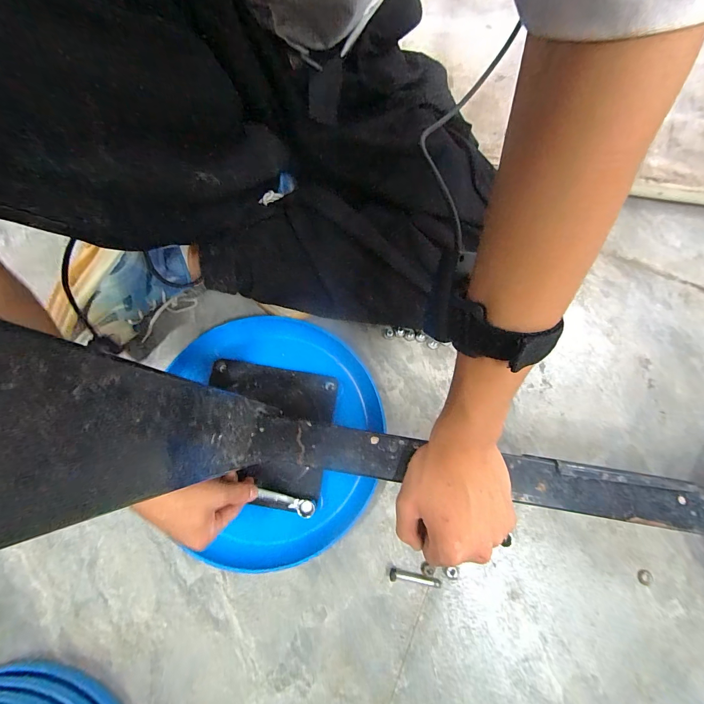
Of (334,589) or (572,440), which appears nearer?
(334,589)

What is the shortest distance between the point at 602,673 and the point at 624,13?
22.54 inches

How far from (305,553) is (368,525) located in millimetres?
80

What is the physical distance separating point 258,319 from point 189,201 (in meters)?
0.158

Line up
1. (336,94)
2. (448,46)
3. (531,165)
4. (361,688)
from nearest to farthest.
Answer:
(531,165)
(336,94)
(361,688)
(448,46)

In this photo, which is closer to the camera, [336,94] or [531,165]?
[531,165]

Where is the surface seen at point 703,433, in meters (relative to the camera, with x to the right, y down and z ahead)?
(0.461, 0.107, 0.443)

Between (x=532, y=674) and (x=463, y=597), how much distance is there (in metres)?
0.103

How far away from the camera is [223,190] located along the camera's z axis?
13.65 inches

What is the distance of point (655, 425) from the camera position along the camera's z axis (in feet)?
1.451

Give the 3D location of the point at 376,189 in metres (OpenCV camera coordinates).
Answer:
(0.026, -0.174, 0.361)

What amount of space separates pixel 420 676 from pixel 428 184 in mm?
539

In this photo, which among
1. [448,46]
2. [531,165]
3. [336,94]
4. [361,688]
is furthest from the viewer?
[448,46]

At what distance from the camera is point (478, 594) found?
0.396 metres

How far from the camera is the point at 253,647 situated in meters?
0.382

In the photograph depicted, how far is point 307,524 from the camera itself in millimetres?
398

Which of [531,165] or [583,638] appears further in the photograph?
[583,638]

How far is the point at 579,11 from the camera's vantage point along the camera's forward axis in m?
0.124

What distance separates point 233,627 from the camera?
15.17 inches

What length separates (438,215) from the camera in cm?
36.0

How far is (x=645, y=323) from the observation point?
1.564 ft

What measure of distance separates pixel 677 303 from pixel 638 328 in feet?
0.260

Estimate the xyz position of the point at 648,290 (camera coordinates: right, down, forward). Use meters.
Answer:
(0.430, -0.089, 0.491)
